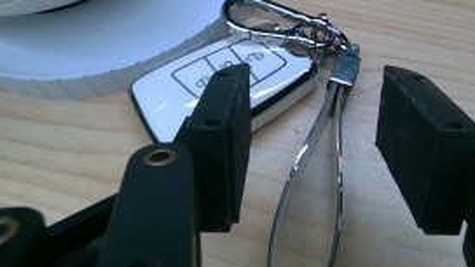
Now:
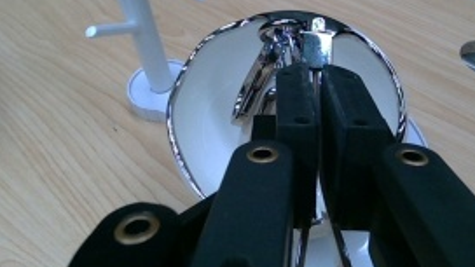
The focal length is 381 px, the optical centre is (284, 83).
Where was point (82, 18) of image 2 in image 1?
out of view
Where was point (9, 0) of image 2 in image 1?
out of view
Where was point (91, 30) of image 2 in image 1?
out of view
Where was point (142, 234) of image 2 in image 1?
on the gripper
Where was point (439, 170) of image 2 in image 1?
on the gripper
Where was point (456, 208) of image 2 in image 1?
on the gripper
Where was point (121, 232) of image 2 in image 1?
on the gripper
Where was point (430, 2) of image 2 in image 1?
out of view
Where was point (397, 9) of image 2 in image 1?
out of view
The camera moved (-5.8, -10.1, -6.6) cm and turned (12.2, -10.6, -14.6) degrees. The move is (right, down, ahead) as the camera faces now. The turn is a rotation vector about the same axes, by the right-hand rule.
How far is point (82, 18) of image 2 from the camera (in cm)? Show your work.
Match in image 1: out of view, so can't triangulate
Depth ≈ 40.9 cm
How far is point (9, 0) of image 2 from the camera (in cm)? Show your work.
Match in image 1: out of view, so can't triangulate
Depth ≈ 43.3 cm
